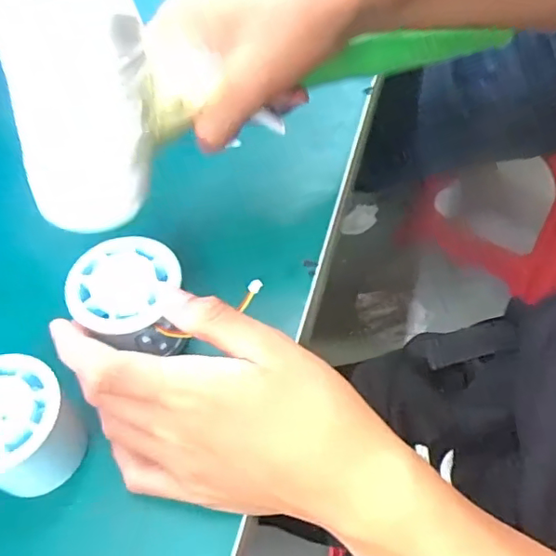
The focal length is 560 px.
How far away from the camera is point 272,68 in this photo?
27.9 cm

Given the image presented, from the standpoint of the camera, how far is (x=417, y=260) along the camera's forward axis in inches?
47.73

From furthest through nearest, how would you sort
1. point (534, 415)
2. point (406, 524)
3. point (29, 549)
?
point (534, 415), point (29, 549), point (406, 524)

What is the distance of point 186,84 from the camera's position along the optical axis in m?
0.28

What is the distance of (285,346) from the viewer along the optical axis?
25.7 centimetres

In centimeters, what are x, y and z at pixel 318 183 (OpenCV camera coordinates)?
(2.9, -6.7, 40.0)

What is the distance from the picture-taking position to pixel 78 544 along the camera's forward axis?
0.28 metres

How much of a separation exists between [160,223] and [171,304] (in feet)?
0.34

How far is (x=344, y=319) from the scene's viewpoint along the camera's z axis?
1.17 metres

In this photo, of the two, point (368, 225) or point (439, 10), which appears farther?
point (368, 225)

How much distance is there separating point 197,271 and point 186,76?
0.14 m

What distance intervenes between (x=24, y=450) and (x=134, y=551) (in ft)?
0.24

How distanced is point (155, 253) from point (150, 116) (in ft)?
0.23

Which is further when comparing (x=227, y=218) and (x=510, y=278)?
(x=510, y=278)

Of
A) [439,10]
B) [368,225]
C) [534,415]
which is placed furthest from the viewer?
[368,225]

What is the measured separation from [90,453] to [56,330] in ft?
0.24

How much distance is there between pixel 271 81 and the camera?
0.927 ft

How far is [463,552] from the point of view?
9.03 inches

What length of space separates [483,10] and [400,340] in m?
0.87

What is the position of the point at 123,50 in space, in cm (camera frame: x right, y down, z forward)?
(-6.8, -10.0, 24.7)

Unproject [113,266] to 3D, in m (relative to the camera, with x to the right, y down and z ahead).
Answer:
(-0.085, -0.006, 0.293)

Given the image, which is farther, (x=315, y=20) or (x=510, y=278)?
(x=510, y=278)

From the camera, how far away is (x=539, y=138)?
0.78 meters
